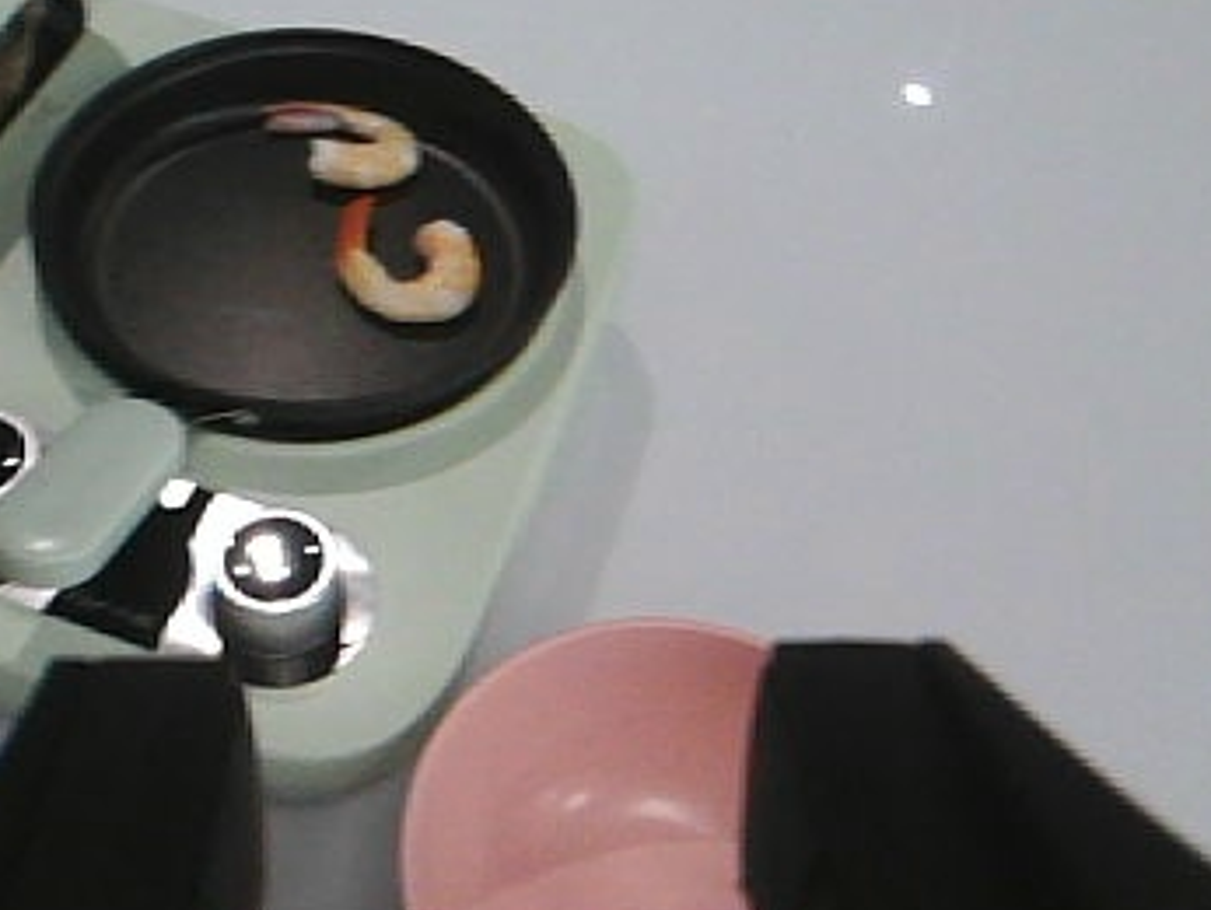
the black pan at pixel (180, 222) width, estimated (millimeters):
161
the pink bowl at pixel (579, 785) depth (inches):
17.5
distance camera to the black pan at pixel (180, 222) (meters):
0.542
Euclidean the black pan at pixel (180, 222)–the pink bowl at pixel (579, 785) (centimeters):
21.5
